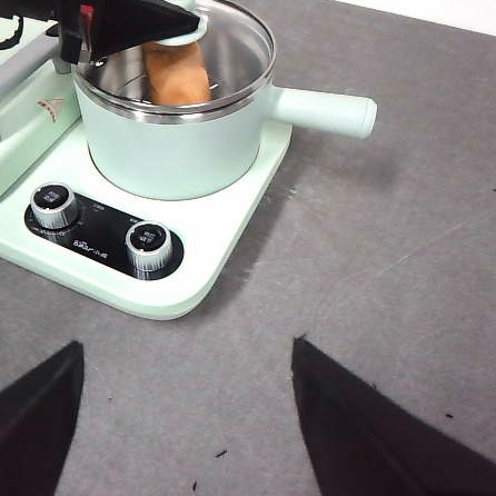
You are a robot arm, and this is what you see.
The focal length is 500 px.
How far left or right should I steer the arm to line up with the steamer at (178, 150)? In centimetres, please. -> left by 0.6 cm
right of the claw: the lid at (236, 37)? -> yes
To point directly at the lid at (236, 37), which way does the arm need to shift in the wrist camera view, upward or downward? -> up
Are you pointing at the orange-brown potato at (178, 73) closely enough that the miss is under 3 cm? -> no
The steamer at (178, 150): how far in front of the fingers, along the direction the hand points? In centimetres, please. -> approximately 25.9 cm
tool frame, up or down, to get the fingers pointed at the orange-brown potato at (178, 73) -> up
